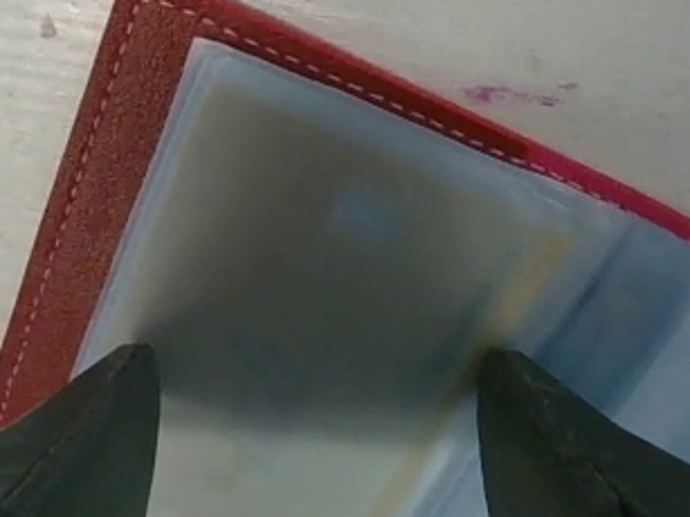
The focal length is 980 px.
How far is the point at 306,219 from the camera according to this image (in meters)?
0.142

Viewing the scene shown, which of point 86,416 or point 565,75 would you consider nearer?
point 86,416

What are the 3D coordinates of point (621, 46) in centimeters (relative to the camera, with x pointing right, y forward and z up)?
(3.6, 12.7, 2.8)

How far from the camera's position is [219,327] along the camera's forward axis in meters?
0.153

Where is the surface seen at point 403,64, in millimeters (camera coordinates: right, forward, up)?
(8, 131, 26)

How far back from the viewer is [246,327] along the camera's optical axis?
5.99 inches

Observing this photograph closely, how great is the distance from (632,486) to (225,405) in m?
0.085

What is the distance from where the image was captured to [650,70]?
0.128 meters

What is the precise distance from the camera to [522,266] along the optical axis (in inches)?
5.55

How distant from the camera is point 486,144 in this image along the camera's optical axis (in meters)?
0.135

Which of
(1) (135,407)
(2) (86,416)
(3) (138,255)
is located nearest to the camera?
(2) (86,416)

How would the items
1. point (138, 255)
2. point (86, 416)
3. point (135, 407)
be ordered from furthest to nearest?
point (138, 255), point (135, 407), point (86, 416)

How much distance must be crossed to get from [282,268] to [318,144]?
0.021 m

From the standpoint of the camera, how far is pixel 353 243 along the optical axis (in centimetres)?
14.3

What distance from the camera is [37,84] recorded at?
13.9 centimetres

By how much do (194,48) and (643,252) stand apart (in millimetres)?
69

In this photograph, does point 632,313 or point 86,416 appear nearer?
point 86,416

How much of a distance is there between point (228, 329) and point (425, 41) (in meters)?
0.054

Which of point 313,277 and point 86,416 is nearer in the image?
point 86,416

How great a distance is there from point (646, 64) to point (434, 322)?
48 mm

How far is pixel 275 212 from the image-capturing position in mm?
142

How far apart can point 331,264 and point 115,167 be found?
0.035 metres

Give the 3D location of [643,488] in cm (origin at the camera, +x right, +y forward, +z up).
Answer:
(2.7, 8.9, -2.1)
